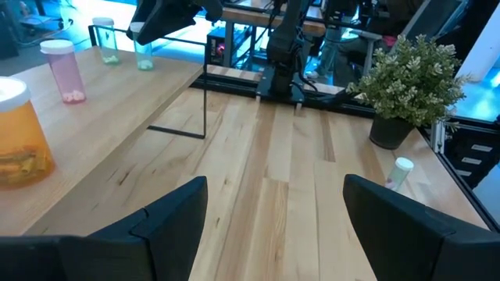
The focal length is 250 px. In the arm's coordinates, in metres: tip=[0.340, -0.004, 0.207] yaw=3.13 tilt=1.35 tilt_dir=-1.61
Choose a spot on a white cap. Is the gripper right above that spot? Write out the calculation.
White cap: pixel (14, 90)
Going straight down, the gripper lands: below the picture
Offset right in the picture ≈ -0.162 m
Offset up in the picture ≈ 0.068 m
Picture right, in the arm's axes = (cos(yaw), sin(yaw)) = (cos(3.13), sin(3.13)) = (-1.000, 0.012)
Picture up, in the arm's axes = (-sin(yaw), cos(yaw)) = (-0.012, -1.000)
Move = offset right × picture right + offset up × picture up = -0.162 × (-1.000, 0.012) + 0.068 × (-0.012, -1.000) = (0.161, -0.070) m
Goal = tip + move = (0.340, -0.004) + (0.161, -0.070) = (0.501, -0.074) m
Length of the move = √(0.161² + (-0.070)²) = 0.176 m
Lined up (within 0.02 m)? 0.176 ≥ 0.02, so no
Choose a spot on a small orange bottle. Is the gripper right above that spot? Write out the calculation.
Small orange bottle: pixel (26, 162)
Going straight down, the gripper lands: below the picture
Offset right in the picture ≈ -0.162 m
Offset up in the picture ≈ 0.056 m
Picture right, in the arm's axes = (cos(yaw), sin(yaw)) = (cos(3.13), sin(3.13)) = (-1.000, 0.012)
Picture up, in the arm's axes = (-sin(yaw), cos(yaw)) = (-0.012, -1.000)
Move = offset right × picture right + offset up × picture up = -0.162 × (-1.000, 0.012) + 0.056 × (-0.012, -1.000) = (0.161, -0.058) m
Goal = tip + move = (0.340, -0.004) + (0.161, -0.058) = (0.501, -0.062) m
Length of the move = √(0.161² + (-0.058)²) = 0.171 m
Lined up (within 0.02 m)? 0.171 ≥ 0.02, so no
